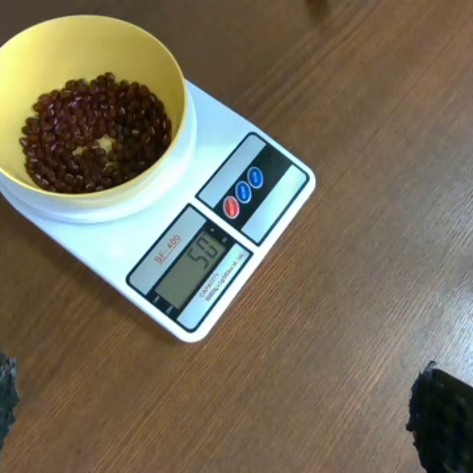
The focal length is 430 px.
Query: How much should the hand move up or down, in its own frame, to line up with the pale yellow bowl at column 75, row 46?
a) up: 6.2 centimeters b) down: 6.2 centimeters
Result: a
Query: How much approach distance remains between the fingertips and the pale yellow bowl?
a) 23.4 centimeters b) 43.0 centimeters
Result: a
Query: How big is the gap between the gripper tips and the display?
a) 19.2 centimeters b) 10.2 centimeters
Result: a
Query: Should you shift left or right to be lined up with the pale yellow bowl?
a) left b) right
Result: a
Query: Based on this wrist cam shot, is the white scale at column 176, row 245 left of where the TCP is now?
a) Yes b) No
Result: a
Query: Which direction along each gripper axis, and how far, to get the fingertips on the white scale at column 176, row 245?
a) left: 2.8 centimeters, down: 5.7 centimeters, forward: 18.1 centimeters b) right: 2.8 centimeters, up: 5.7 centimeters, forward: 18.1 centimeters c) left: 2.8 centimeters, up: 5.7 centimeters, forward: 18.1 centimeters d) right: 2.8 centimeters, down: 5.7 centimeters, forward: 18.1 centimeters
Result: a
